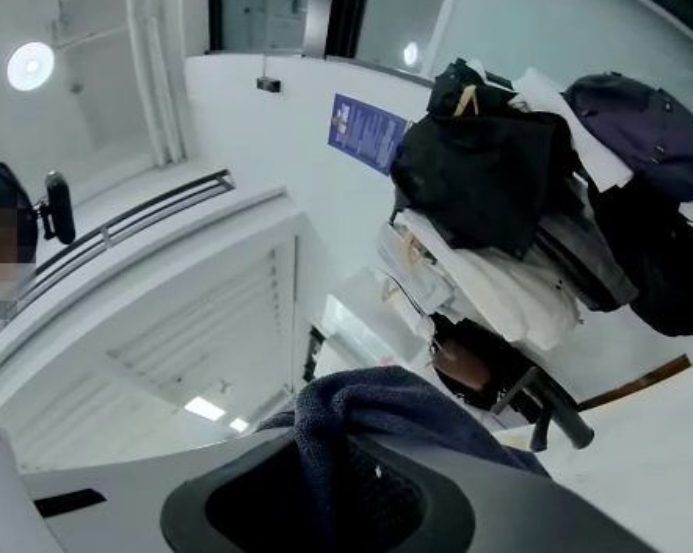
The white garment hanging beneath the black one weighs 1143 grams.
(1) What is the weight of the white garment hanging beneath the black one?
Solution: It weighs 1143 grams.
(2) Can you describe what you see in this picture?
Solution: A tilted view of a white room shows clothes hanging by a wall, a purple-blue sign, and a dark towel-like cloth draped over a grey and black object in front.
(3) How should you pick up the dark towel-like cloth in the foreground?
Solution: Pinch a raised fold of the fabric and lift it slowly so it doesn't snag.
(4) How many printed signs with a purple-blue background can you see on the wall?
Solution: There is one.
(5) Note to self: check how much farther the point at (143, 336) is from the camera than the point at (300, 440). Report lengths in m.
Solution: That's about 1.49 m.
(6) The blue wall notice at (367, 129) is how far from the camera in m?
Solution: It's roughly 1.15 m from the lens.
